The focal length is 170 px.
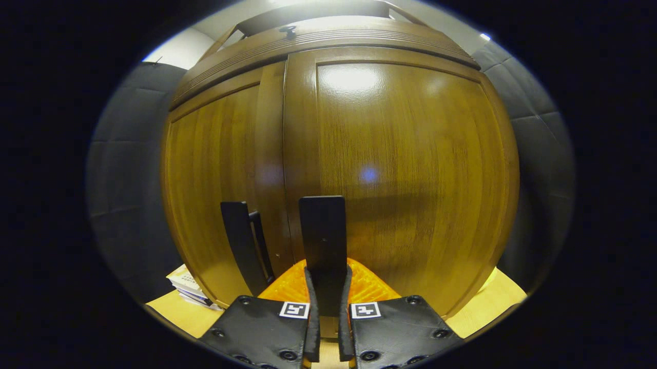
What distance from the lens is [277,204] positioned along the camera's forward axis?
152mm

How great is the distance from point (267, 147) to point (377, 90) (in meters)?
0.127

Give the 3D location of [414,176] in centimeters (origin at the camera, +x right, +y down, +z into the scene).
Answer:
(8.0, -1.3, 14.2)

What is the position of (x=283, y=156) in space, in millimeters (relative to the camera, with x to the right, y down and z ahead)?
(-43, -33, 147)

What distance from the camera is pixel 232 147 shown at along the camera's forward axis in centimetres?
16.2

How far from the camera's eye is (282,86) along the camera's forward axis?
13.9cm

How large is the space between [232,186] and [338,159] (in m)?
0.125

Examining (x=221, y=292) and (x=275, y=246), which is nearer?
(x=275, y=246)

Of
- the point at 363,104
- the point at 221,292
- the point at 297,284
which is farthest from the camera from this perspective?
the point at 221,292

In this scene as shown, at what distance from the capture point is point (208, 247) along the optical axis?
185 millimetres

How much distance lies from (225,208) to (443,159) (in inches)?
8.61

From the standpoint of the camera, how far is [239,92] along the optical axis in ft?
0.501

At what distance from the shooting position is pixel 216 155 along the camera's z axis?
0.169 m

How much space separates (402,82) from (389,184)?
0.127m

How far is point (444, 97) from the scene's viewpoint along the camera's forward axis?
12.5cm

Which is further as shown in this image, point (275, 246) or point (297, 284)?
point (275, 246)

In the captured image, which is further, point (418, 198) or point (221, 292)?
point (221, 292)

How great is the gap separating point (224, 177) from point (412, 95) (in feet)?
0.772

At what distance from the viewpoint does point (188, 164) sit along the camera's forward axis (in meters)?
0.176

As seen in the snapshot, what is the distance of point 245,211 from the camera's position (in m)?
0.131

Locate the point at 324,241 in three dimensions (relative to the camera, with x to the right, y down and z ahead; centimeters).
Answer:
(-0.3, 4.1, 10.8)

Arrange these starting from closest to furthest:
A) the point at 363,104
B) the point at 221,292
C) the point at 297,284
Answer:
the point at 297,284 → the point at 363,104 → the point at 221,292

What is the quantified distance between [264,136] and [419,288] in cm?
28.2
